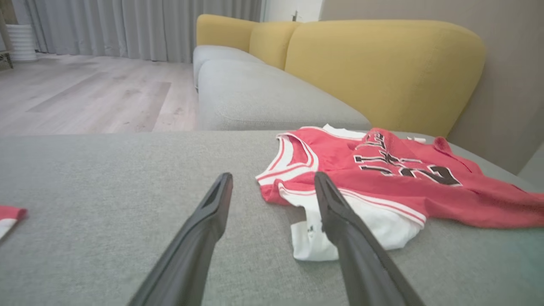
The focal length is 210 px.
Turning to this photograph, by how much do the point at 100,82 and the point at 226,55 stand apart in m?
1.16

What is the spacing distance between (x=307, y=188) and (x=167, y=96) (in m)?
1.79

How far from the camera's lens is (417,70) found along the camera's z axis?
2.070 feet

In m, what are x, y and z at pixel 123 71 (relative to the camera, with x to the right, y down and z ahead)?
(-1.596, -0.978, 2.155)

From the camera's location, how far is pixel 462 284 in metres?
0.17

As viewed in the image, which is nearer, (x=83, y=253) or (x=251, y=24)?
(x=83, y=253)

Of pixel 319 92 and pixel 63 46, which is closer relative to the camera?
pixel 319 92

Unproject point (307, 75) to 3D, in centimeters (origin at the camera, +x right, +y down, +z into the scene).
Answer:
(20.9, -52.0, 122.8)

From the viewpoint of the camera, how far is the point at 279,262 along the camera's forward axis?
16.6 cm

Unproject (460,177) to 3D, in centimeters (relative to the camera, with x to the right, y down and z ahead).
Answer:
(27.0, 2.1, 29.1)

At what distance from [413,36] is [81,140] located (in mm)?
890

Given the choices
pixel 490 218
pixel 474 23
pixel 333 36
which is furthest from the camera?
pixel 333 36

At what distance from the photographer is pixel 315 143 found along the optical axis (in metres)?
0.35

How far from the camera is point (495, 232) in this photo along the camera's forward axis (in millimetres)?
237

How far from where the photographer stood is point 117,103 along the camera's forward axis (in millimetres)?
1376

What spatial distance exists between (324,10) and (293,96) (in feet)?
4.45

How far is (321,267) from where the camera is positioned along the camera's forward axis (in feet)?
0.55

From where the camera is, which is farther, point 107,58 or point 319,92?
point 107,58

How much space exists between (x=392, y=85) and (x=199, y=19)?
7.937 ft

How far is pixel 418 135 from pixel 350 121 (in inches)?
7.66

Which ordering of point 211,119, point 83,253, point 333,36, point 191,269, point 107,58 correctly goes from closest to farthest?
1. point 191,269
2. point 83,253
3. point 211,119
4. point 333,36
5. point 107,58

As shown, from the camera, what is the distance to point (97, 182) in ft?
0.69

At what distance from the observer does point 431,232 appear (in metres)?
0.22
